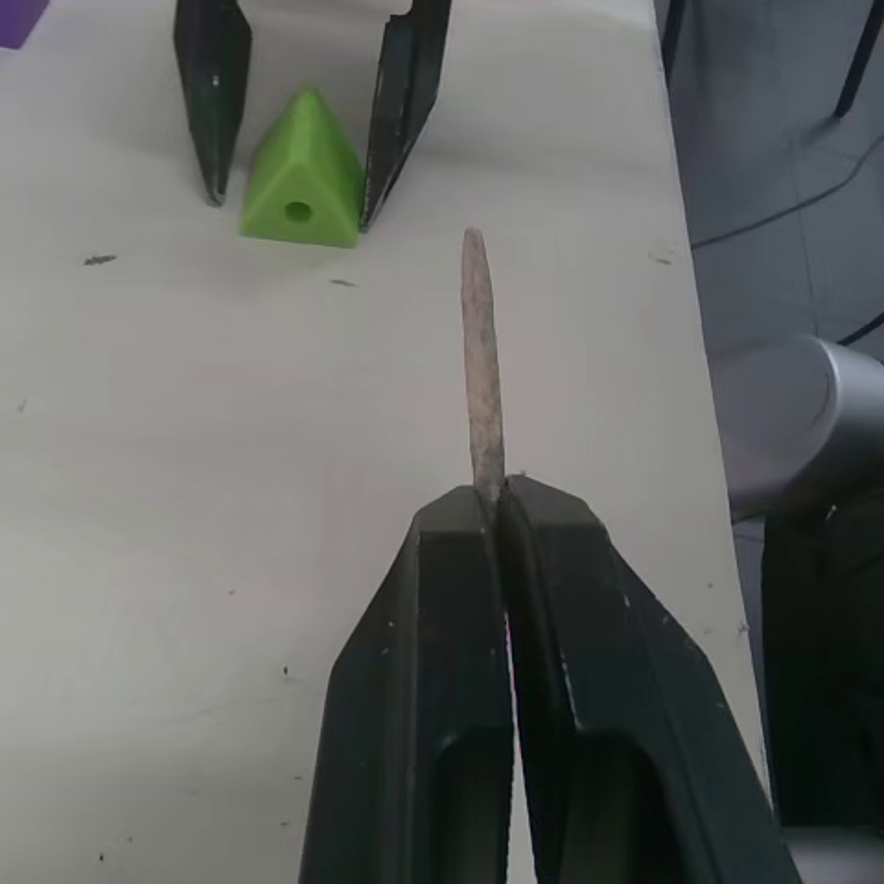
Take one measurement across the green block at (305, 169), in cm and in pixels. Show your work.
Physical size ≈ 4.0 cm
Opposite edges: (298, 240), (314, 90)
Size in pixels = √((314 - 298)² + (240 - 90)²) = 151 px
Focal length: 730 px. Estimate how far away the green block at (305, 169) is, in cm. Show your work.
Distance = focal length × physical size / size in pixels = 730 × 4.0 / 151 = 19.3 cm
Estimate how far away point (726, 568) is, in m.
0.167
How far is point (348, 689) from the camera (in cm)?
6.5
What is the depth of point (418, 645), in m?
0.063
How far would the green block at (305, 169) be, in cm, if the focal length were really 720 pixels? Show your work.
Distance = focal length × physical size / size in pixels = 720 × 4.0 / 151 = 19.1 cm
